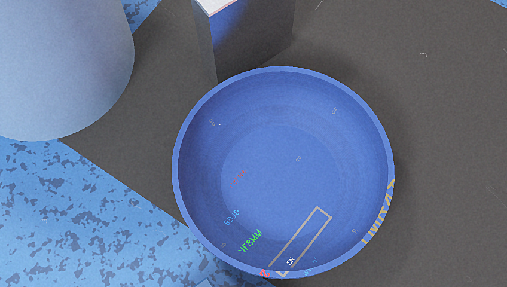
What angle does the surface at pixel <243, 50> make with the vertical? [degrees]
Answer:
0
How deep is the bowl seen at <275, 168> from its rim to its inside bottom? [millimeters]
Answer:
29
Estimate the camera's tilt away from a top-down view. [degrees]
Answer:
21
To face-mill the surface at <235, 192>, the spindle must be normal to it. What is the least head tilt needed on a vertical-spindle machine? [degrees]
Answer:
0
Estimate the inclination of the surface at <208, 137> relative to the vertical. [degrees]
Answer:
46
